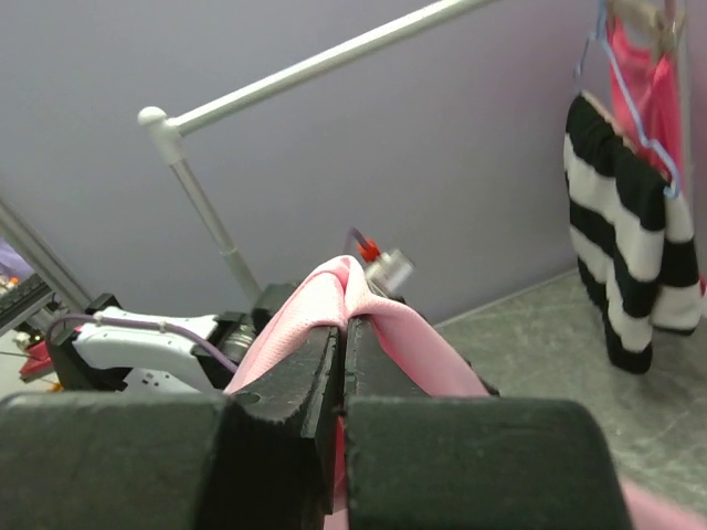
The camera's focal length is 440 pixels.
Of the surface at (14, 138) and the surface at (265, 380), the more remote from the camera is the surface at (14, 138).
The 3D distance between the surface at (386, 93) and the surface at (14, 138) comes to 543 mm.
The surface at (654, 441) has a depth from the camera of 563 mm.
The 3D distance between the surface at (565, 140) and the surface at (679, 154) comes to 350 mm.
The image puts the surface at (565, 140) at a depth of 763 mm.
